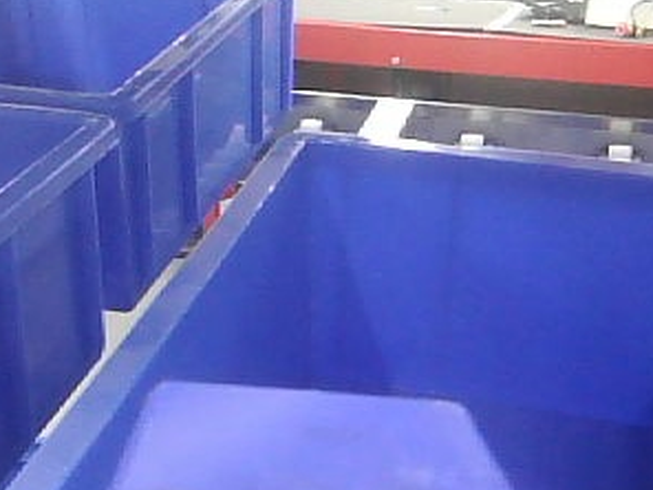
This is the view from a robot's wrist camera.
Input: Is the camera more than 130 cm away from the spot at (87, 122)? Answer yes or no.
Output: No
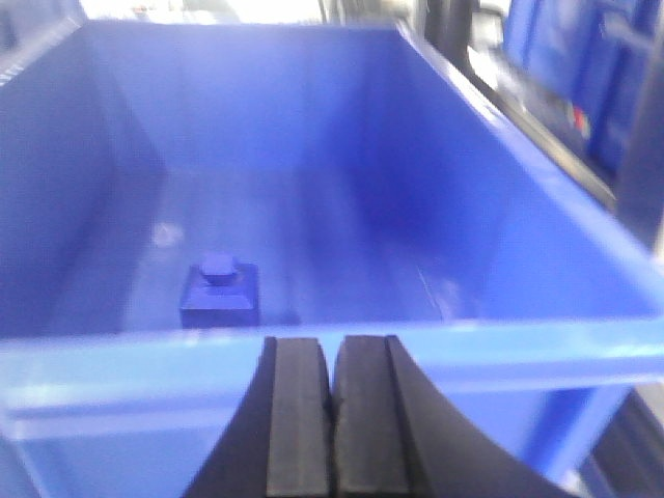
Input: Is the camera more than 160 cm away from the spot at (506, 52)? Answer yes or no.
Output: No
